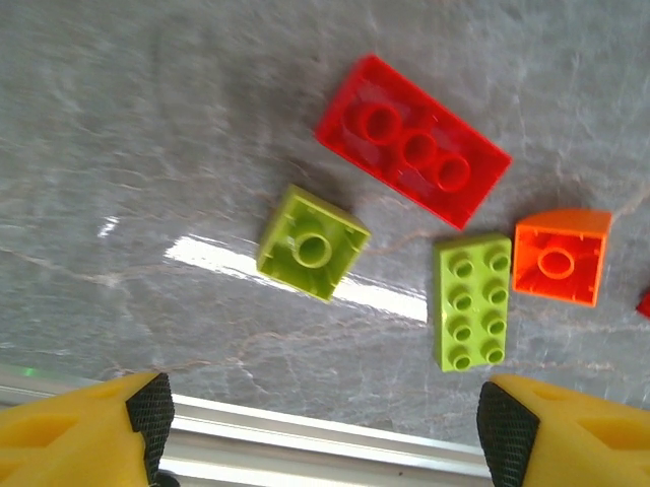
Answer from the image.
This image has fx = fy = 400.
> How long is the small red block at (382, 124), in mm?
64 millimetres
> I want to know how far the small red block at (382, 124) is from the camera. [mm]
134 millimetres
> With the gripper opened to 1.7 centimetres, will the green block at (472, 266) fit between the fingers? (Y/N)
N
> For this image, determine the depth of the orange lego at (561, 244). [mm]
161 millimetres
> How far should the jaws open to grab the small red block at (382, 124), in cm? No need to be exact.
3 centimetres
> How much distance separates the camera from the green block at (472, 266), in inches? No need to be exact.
7 inches
